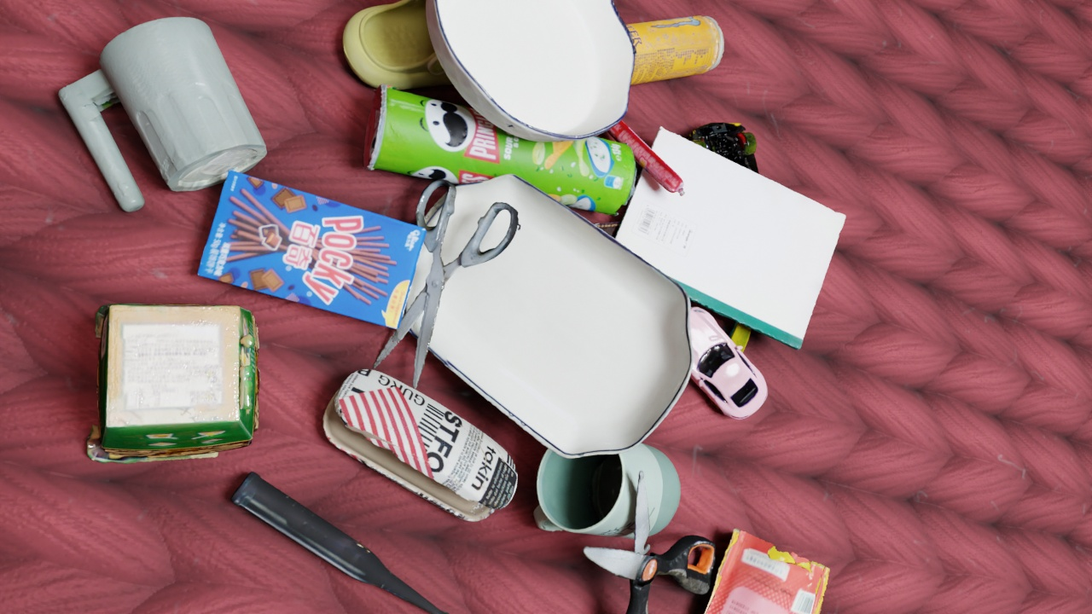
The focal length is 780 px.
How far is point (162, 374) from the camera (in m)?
0.490
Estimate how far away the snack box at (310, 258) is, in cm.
61.7
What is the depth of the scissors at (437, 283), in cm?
64.3
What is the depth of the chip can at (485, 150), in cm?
69.2
